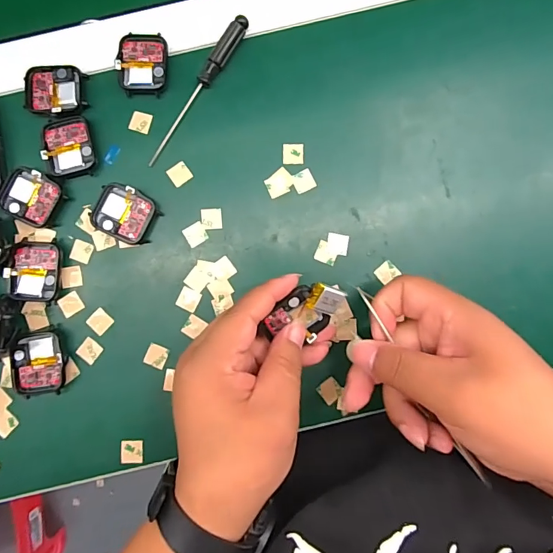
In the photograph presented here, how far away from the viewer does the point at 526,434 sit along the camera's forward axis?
217mm

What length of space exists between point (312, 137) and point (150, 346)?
0.653 ft

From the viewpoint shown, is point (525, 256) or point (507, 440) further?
point (525, 256)

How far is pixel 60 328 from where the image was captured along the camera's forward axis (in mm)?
304

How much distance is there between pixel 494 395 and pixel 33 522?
3.364ft

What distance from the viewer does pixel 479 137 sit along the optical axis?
0.317 metres

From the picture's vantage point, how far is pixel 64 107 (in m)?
0.288

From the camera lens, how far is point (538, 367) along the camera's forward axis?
0.233 meters

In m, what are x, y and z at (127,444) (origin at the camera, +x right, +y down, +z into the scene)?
(-0.109, 0.119, 0.308)

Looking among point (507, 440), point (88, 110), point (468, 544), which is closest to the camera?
point (507, 440)

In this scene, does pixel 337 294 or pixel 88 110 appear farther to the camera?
pixel 88 110

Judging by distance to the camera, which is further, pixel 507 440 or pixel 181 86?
pixel 181 86

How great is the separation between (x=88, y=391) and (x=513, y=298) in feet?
1.053

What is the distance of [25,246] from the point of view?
292 millimetres

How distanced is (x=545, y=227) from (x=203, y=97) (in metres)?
0.277

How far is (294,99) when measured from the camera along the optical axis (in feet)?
1.001

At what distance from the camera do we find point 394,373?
24.3cm

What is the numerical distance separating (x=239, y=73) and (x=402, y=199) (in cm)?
15.8

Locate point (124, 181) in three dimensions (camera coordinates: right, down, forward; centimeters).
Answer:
(-11.5, -7.3, 29.5)

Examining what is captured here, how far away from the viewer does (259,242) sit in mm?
309

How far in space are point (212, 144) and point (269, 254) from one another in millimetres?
96

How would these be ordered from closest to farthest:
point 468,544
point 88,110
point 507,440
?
point 507,440 → point 468,544 → point 88,110

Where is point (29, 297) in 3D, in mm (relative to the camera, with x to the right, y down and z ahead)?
(-183, 14, 295)
